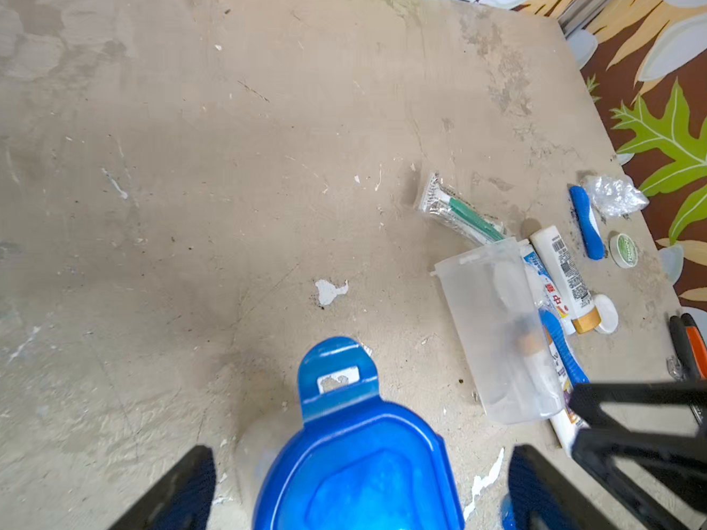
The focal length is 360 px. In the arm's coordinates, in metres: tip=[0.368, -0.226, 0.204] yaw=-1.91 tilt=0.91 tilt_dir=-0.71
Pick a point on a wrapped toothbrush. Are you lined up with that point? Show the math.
Wrapped toothbrush: at (462, 213)
Going straight down, the gripper lands at: (318, 450)
Gap right in the image ≈ 0.182 m
Gap up in the image ≈ 0.188 m
Image right, in the arm's axes = (cos(yaw), sin(yaw)) = (cos(-1.91), sin(-1.91)) = (-0.333, -0.943)
Image up, in the arm's axes = (-sin(yaw), cos(yaw)) = (0.943, -0.333)
Move = gap right * image right + gap up * image up = 0.182 * (-0.333, -0.943) + 0.188 * (0.943, -0.333) = (0.117, -0.234) m
New position = tip + move = (0.368, -0.226) + (0.117, -0.234) = (0.485, -0.460) m
Distance to move = sqrt(0.117^2 + (-0.234)^2) = 0.262 m
Lined up (within 0.02 m)? 0.262 >= 0.02, so no
